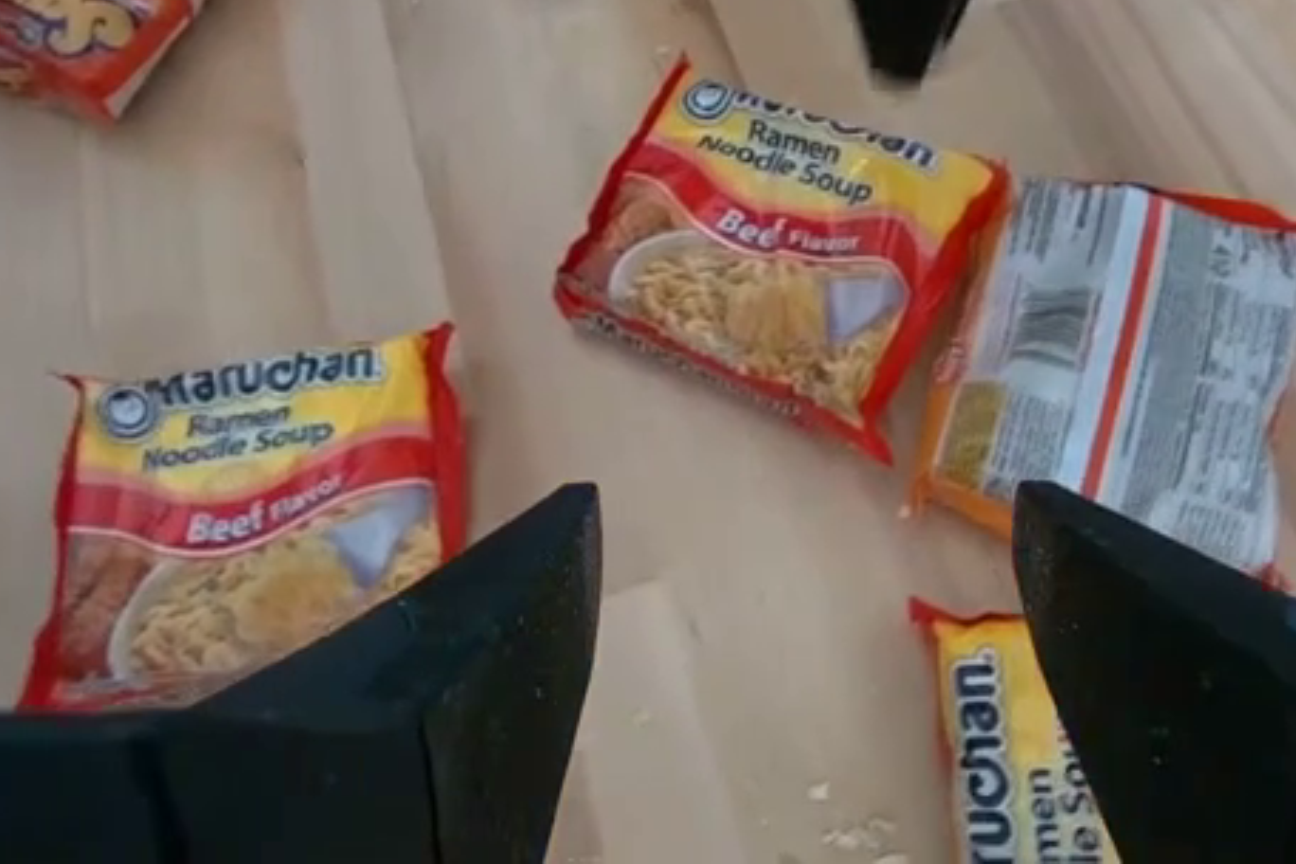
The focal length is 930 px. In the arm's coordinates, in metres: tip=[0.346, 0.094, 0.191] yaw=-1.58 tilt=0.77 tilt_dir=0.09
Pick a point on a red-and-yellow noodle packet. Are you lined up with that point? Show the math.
Red-and-yellow noodle packet: pixel (1027, 808)
Where the gripper would land if lowered straight down: (821, 667)
Gap right in the picture ≈ 0.054 m
Gap up in the picture ≈ -0.040 m
Picture right, in the arm's axes = (cos(yaw), sin(yaw)) = (cos(-1.58), sin(-1.58)) = (-0.009, -1.000)
Picture up, in the arm's axes = (-sin(yaw), cos(yaw)) = (1.000, -0.009)
Move = gap right · picture right + gap up · picture up = 0.054 · (-0.009, -1.000) + (-0.040) · (1.000, -0.009) = (-0.040, -0.054) m
Goal = tip + move = (0.346, 0.094) + (-0.040, -0.054) = (0.306, 0.040) m
Length of the move = √((-0.040)² + (-0.054)²) = 0.067 m
Lined up (within 0.02 m)? 0.067 ≥ 0.02, so no
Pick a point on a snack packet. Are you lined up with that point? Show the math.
Snack packet: pixel (768, 257)
Where the gripper would land if lowered straight down: (821, 667)
Gap right in the picture ≈ -0.014 m
Gap up in the picture ≈ 0.131 m
Picture right, in the arm's axes = (cos(yaw), sin(yaw)) = (cos(-1.58), sin(-1.58)) = (-0.009, -1.000)
Picture up, in the arm's axes = (-sin(yaw), cos(yaw)) = (1.000, -0.009)
Move = gap right · picture right + gap up · picture up = -0.014 · (-0.009, -1.000) + 0.131 · (1.000, -0.009) = (0.131, 0.013) m
Goal = tip + move = (0.346, 0.094) + (0.131, 0.013) = (0.477, 0.107) m
Length of the move = √(0.131² + 0.013²) = 0.132 m
Lined up (within 0.02 m)? 0.132 ≥ 0.02, so no
